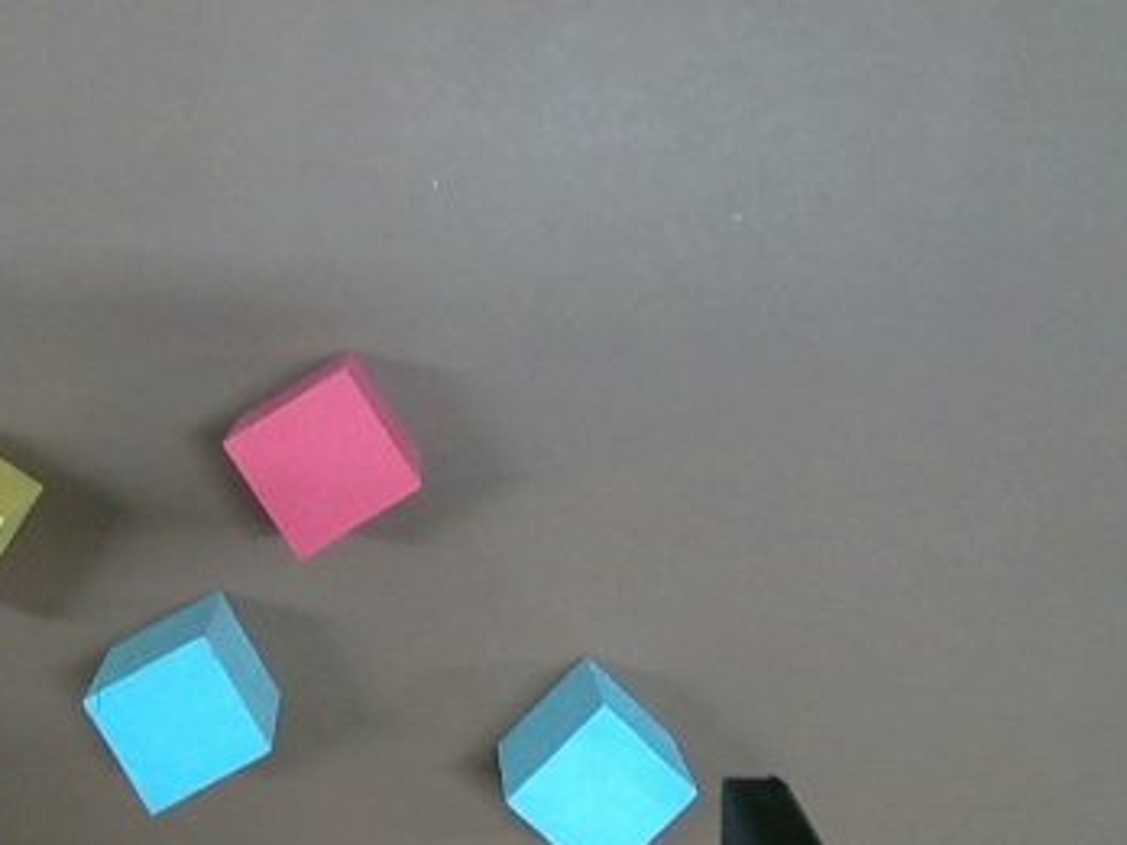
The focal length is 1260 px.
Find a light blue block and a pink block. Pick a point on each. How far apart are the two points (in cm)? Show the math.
Light blue block: at (182, 700), depth ≈ 52.5 cm
Pink block: at (325, 451), depth ≈ 51.7 cm
Offset across the image ≈ 12.2 cm
Depth offset = 52.5 - 51.7 = 0.8 cm
Total distance = √(offset across the image² + depth offset²) = √(12.2² + 0.8²) = 12.2 cm
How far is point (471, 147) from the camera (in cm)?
55.9
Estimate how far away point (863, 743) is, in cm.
59.2
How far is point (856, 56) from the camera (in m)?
0.56
